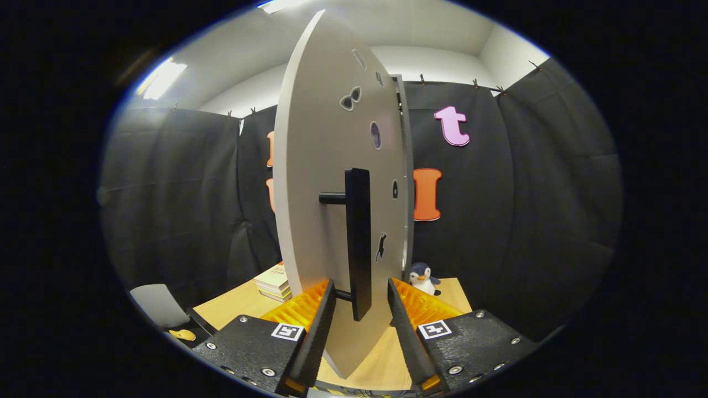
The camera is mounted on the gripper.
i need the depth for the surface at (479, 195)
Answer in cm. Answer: About 74.5 cm
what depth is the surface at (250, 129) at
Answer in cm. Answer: About 100.3 cm
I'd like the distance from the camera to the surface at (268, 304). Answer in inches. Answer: About 23.3 in
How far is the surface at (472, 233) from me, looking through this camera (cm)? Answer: About 77.4 cm
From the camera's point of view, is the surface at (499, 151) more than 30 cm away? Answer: Yes
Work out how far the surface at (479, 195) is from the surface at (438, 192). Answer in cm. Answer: About 22.1 cm
